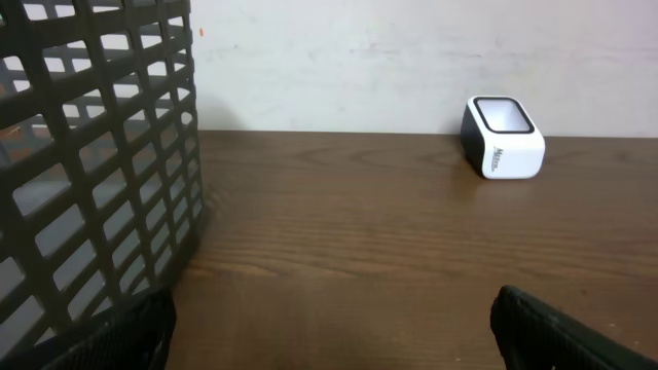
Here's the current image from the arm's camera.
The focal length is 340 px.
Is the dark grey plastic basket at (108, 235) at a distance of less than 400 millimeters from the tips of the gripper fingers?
Yes.
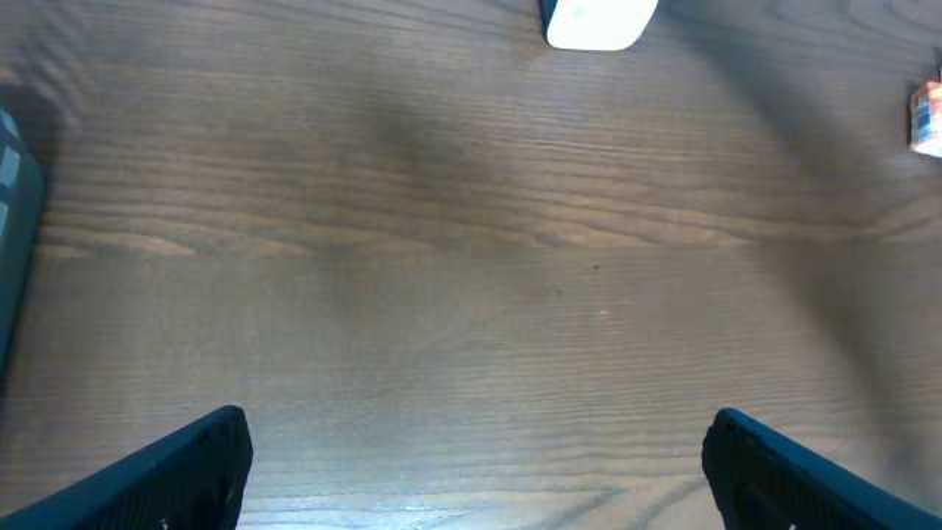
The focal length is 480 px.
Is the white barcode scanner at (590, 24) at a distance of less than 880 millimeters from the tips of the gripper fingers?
Yes.
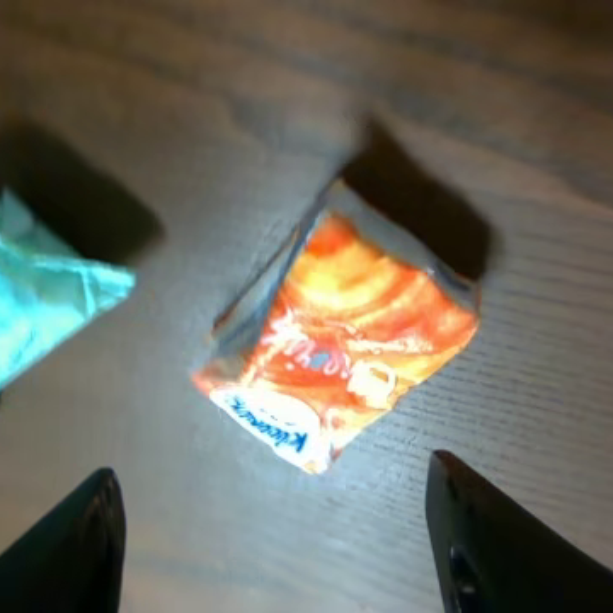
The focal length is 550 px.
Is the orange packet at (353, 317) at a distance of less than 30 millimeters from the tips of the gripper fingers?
No.
